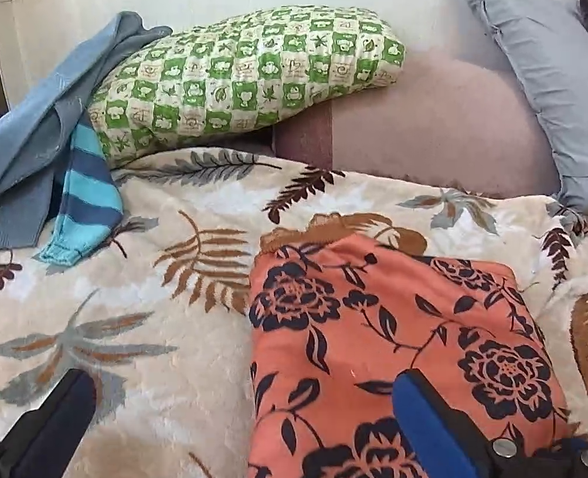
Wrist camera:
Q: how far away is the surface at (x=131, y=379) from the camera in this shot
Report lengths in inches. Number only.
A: 9.5
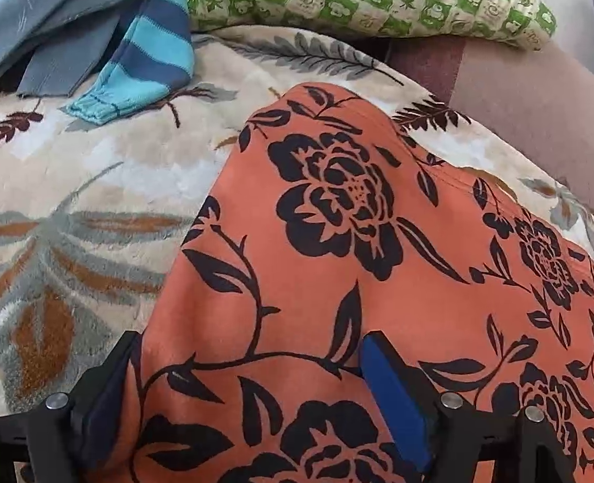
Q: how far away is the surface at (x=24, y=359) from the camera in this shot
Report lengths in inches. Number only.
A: 3.6
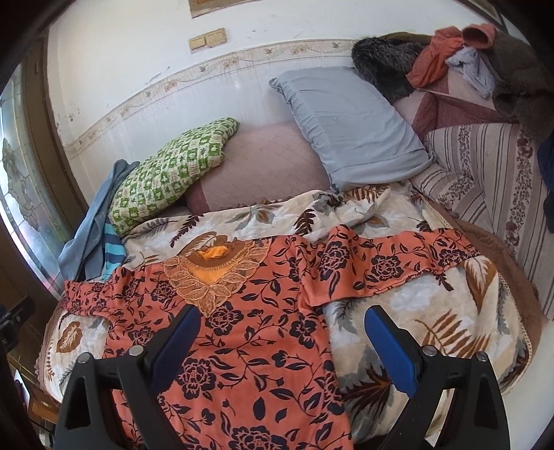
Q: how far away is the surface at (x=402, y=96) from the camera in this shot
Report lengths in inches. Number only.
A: 23.3
